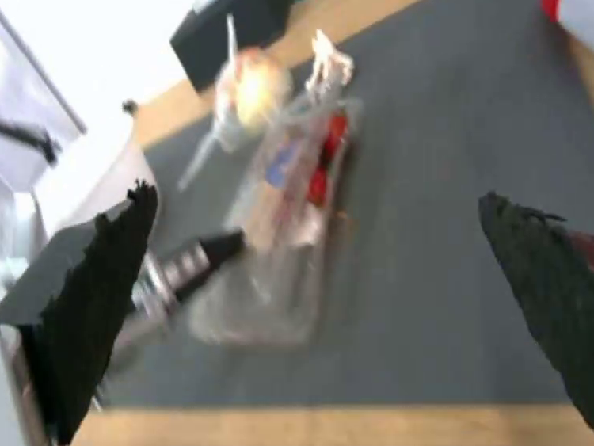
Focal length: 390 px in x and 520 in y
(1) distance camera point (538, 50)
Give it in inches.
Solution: approx. 12.6 in
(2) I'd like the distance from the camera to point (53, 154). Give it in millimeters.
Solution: approx. 913 mm
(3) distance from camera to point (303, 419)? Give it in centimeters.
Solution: approx. 24.8 cm
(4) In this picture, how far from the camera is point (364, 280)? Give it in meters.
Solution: approx. 0.281 m
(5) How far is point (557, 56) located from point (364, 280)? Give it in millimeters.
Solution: approx. 207 mm
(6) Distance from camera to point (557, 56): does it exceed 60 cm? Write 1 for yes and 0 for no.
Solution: 0
